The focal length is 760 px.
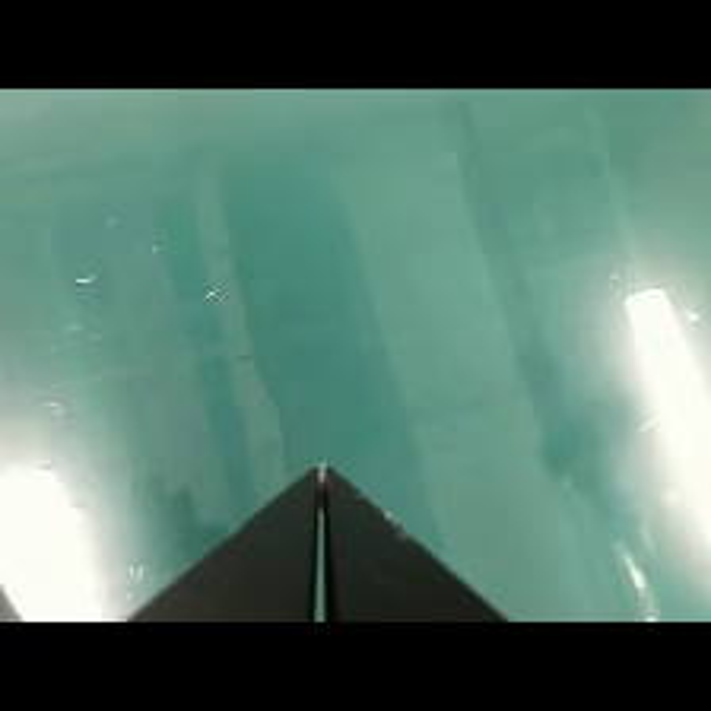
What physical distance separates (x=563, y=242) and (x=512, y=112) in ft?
0.335

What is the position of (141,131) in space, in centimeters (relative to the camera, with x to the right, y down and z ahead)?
(-12.1, -15.0, 48.4)

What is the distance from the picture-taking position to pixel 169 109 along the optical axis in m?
0.491

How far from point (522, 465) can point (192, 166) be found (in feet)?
0.933

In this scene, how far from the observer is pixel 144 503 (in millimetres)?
437

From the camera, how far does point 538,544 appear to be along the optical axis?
18.90 inches

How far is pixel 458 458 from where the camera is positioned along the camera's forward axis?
481 mm

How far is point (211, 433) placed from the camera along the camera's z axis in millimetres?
453

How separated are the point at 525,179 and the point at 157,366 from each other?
284 millimetres

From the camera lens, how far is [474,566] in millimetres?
469

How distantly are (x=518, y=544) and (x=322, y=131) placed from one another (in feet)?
0.978

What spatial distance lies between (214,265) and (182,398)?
8.7cm

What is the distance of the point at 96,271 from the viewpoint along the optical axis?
0.460 m

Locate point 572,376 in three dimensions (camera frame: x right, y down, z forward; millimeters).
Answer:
(161, 6, 508)

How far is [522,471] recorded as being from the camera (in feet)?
1.601

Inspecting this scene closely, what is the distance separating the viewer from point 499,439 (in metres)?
0.489

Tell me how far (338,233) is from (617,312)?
0.201m

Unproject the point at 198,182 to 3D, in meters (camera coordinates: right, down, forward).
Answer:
(-0.085, -0.118, 0.485)
